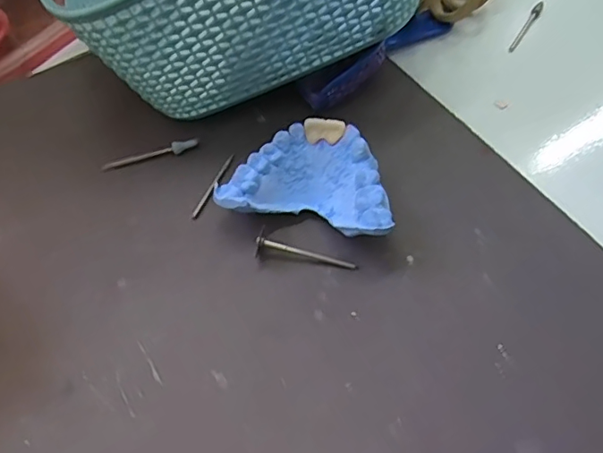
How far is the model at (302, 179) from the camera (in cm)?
24.2
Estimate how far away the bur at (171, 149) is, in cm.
27.1
